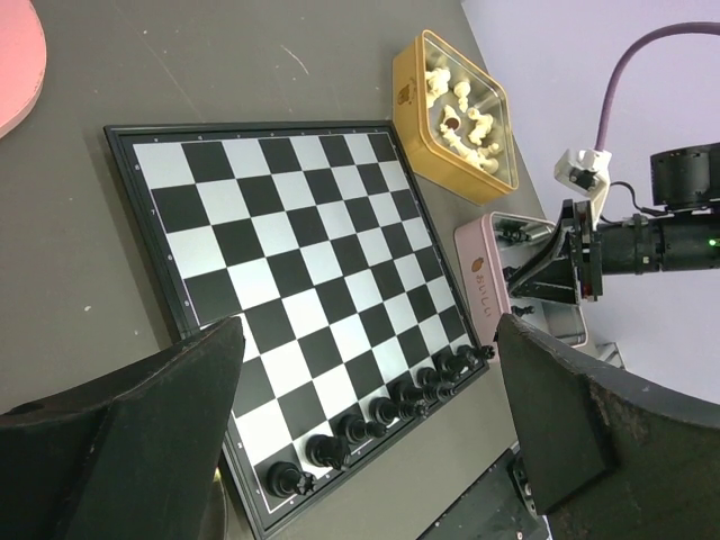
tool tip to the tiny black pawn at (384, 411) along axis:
72 mm
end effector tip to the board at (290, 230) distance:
253 mm
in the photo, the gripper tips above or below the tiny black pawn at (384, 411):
above
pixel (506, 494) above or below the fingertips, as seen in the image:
below
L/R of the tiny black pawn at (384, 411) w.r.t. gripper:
right
